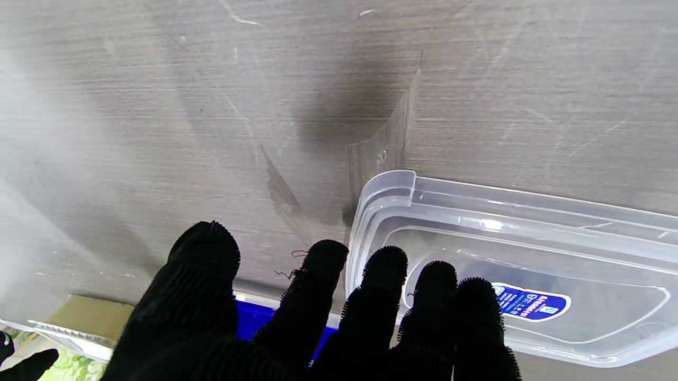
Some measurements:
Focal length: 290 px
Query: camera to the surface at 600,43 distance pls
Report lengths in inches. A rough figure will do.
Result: 4 inches.
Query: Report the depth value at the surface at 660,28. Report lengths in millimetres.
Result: 85 millimetres.
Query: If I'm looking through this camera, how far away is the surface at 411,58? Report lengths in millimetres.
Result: 108 millimetres.
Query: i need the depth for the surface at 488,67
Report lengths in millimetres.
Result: 104 millimetres.
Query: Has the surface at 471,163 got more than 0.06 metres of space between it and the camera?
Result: Yep.
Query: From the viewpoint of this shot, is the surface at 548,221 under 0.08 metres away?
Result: Nope.
